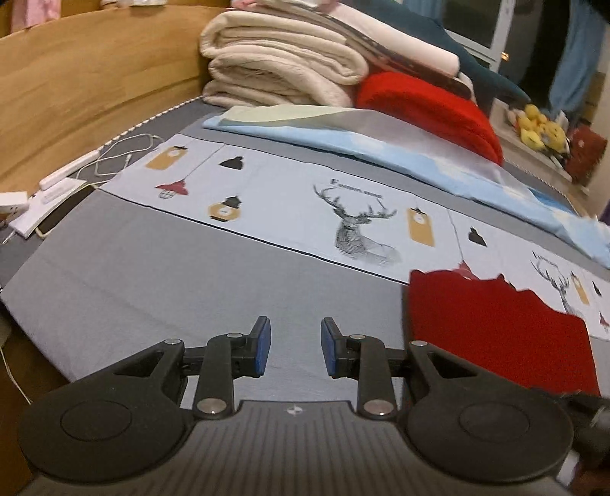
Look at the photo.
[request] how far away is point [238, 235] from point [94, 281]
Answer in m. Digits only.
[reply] 0.257
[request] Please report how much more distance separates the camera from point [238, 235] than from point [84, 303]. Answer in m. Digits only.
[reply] 0.152
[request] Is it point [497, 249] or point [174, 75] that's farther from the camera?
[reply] point [174, 75]
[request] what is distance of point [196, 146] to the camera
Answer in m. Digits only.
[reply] 0.689
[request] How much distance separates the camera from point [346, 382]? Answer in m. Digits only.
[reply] 0.325
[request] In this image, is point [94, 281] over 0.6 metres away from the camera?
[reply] nope
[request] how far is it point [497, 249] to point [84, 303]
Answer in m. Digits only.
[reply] 0.866
